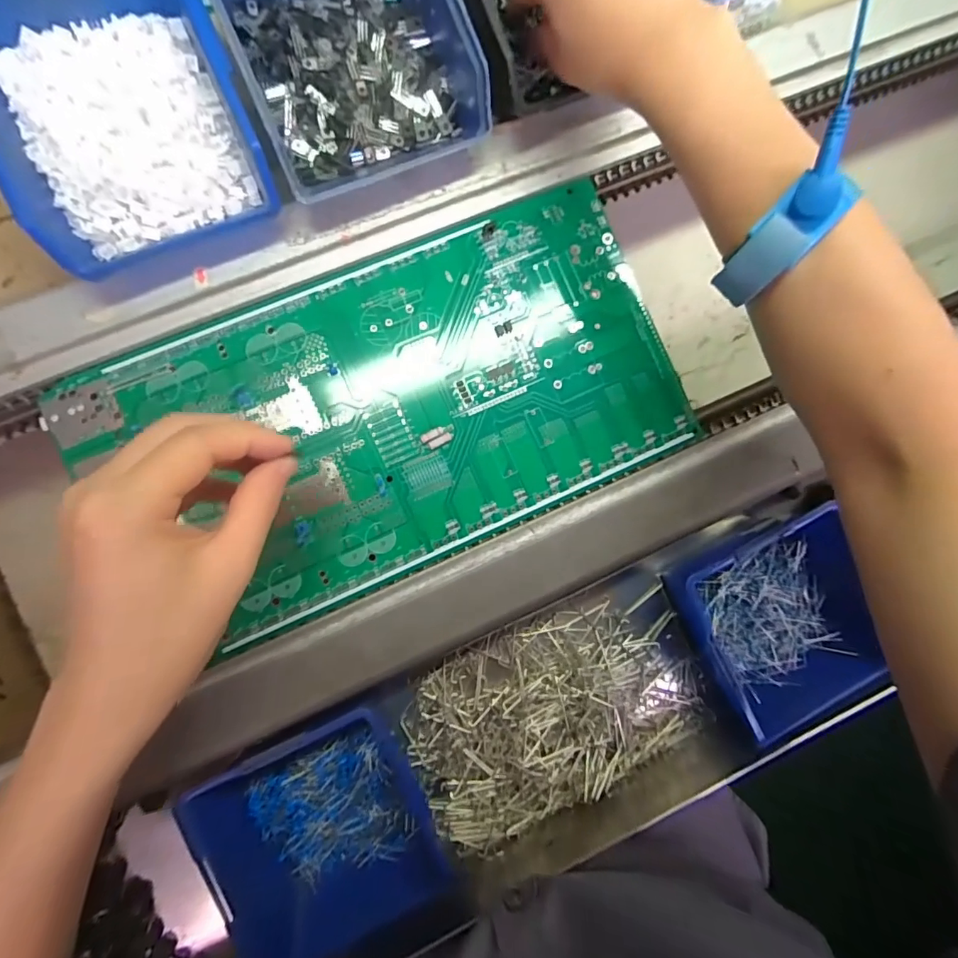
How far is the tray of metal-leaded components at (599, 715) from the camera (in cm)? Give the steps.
Opposite edges: (430, 813), (699, 668)
Actual span ≈ 21.7 cm
Span in pixels = √((699 - 430)² + (813 - 668)²) = 306 px
Focal length ≈ 480 px
Depth = focal length × actual span / span in pixels = 480 × 21.7 / 306 = 34.0 cm
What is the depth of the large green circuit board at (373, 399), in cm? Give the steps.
Opposite edges: (70, 475), (615, 233)
Actual span ≈ 36.6 cm
Span in pixels = √((615 - 70)² + (475 - 233)²) = 596 px
Depth = focal length × actual span / span in pixels = 480 × 36.6 / 596 = 29.5 cm
